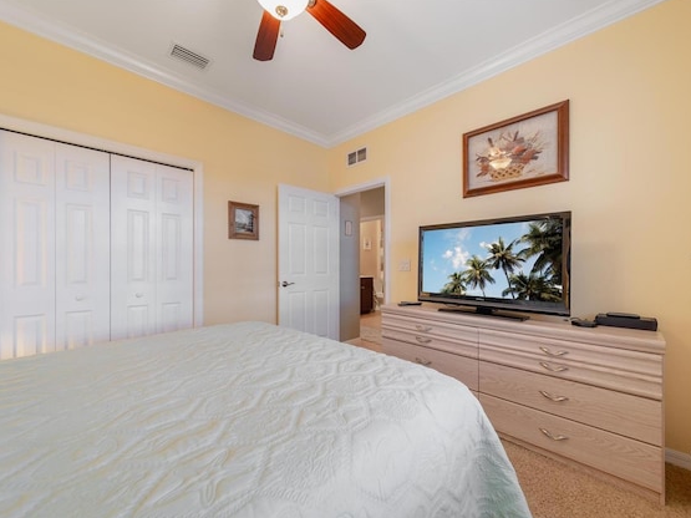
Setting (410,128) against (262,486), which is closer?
(262,486)

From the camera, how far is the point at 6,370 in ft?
3.93

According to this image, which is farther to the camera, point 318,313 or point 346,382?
point 318,313

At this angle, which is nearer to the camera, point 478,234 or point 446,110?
point 478,234

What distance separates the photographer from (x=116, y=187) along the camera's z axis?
227 centimetres

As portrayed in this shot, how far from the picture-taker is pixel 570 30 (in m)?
2.07

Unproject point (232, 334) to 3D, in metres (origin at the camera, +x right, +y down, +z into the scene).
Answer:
(-0.73, 0.49, 1.81)

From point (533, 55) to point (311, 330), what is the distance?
3402 mm

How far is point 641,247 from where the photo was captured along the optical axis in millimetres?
1859

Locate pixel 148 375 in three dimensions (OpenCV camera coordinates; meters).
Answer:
(-0.81, 0.48, 1.14)

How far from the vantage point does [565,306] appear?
183cm

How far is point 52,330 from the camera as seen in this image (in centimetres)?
199

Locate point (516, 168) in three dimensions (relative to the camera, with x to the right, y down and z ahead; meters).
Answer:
(1.38, -0.73, 2.36)

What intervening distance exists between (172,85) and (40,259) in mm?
1801

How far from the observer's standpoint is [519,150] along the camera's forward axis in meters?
2.34

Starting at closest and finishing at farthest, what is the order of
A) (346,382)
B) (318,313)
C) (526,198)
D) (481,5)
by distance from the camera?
(346,382), (481,5), (526,198), (318,313)

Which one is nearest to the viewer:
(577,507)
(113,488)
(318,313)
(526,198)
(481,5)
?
(113,488)

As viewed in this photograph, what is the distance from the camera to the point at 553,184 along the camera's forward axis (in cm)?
219

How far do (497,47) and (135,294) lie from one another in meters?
3.59

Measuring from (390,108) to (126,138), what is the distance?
2554 mm

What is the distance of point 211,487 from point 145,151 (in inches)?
107

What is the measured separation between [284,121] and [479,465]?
3530 millimetres

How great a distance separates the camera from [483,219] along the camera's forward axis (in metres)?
2.43
